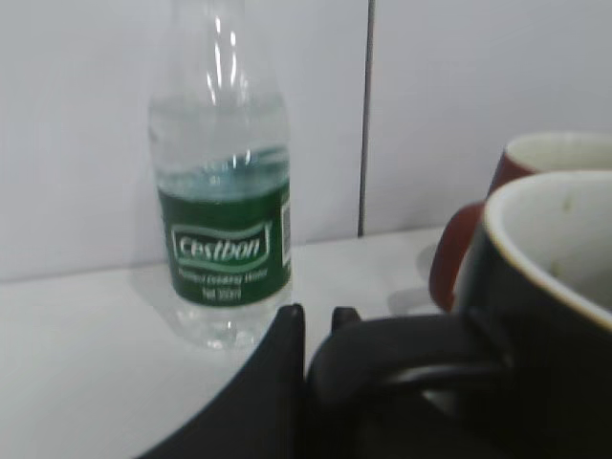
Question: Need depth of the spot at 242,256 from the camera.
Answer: approximately 19.9 cm

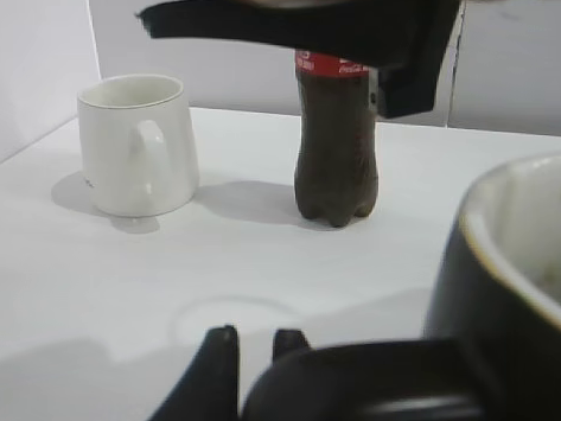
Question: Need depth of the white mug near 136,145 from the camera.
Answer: approximately 40.6 cm

